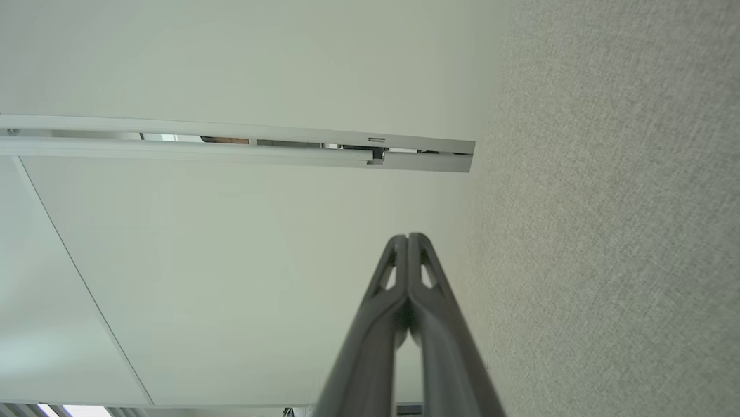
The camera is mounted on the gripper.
Q: does point (538, 377) sit closer to the lens than point (248, 373) does
(Y/N)
A: Y
Q: Guess how far point (508, 360) is from the lens.
A: roughly 28.5 centimeters
Q: What distance is there between point (248, 373) and point (55, 72)?
A: roughly 96.2 centimeters
Q: Estimate how far from the lens point (510, 358) is.
A: roughly 28.2 centimeters
